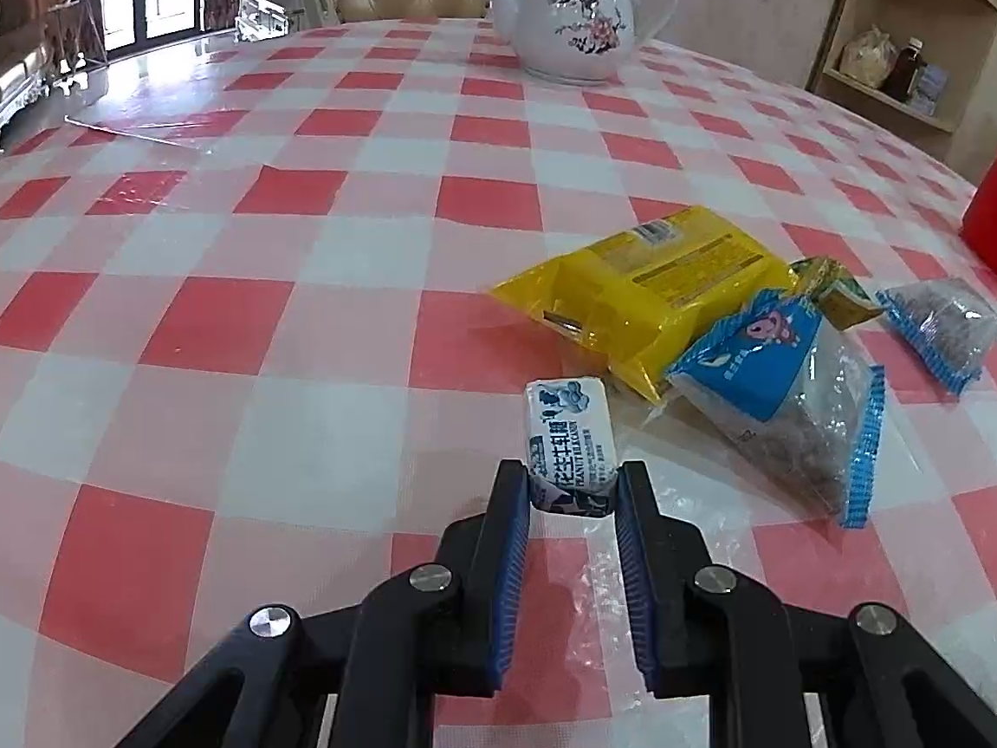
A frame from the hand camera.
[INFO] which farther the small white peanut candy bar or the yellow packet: the yellow packet
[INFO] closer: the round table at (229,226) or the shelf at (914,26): the round table
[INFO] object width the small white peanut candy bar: 0.8 in
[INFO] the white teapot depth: 16.7 in
